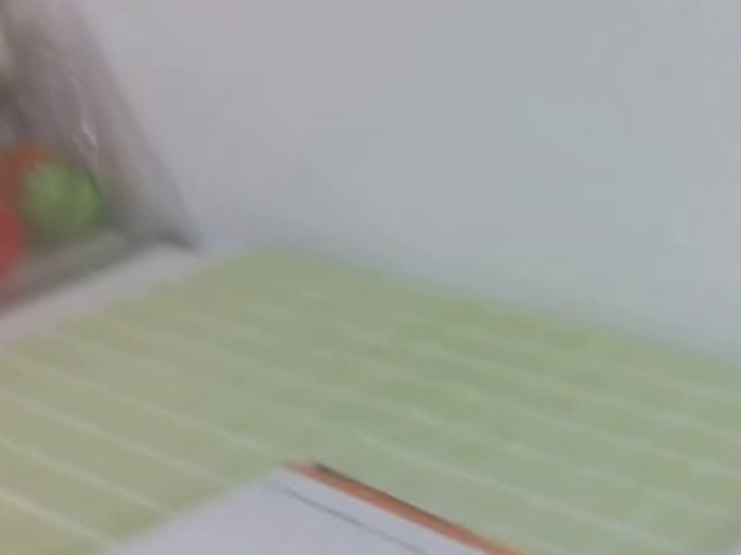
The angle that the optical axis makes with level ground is 19 deg.
